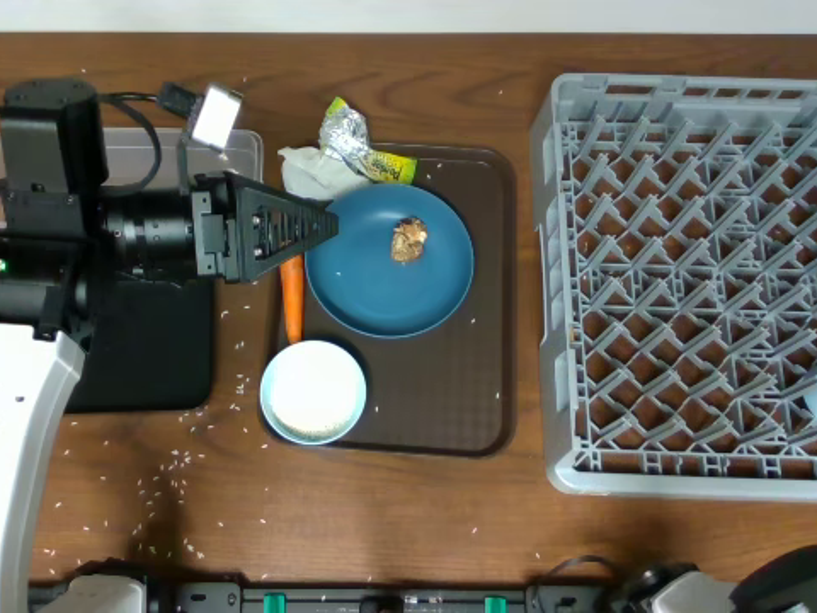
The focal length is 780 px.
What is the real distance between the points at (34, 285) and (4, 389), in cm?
6.3
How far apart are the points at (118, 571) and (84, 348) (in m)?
0.301
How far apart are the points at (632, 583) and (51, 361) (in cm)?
56.4
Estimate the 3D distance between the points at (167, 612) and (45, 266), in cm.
41.5
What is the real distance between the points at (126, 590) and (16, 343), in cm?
30.8
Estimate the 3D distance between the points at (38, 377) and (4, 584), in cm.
11.2
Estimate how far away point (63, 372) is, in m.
0.462
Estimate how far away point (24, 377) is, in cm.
43.8
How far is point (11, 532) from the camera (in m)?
0.421
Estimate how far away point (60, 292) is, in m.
0.455
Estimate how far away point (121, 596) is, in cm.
64.6
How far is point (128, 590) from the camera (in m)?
0.661
